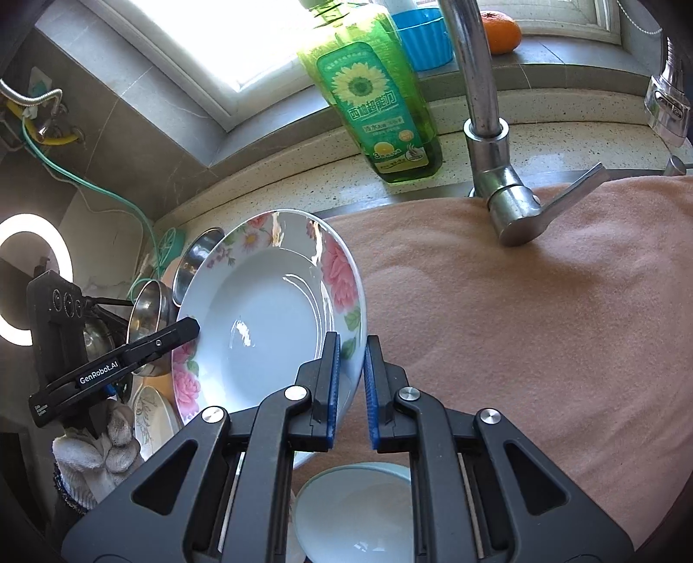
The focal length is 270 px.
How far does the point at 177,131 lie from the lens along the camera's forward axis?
35.8cm

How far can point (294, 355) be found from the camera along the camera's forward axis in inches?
6.22

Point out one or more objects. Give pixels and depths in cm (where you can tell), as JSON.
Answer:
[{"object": "chrome faucet", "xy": [494, 173], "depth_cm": 17.6}, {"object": "pale green bowl", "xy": [355, 515]}]

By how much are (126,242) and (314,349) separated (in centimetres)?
70.8

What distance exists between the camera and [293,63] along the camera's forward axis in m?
0.330

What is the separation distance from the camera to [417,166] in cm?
27.3

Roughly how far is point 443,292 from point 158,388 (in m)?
0.461

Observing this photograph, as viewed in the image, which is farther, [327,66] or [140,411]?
[140,411]

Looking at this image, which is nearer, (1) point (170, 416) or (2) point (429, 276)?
(2) point (429, 276)

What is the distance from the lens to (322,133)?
346 mm

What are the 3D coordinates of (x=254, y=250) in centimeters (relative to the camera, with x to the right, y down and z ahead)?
(-7.0, -1.8, 19.4)

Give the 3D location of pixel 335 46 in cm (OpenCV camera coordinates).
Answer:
(-1.0, -18.2, 15.6)

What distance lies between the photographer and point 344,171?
364 mm

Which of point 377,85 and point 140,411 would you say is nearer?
point 377,85

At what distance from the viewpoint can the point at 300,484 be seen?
0.185 meters

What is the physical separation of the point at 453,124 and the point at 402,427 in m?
0.344

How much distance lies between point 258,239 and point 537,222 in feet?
0.667

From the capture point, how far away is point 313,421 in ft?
0.228
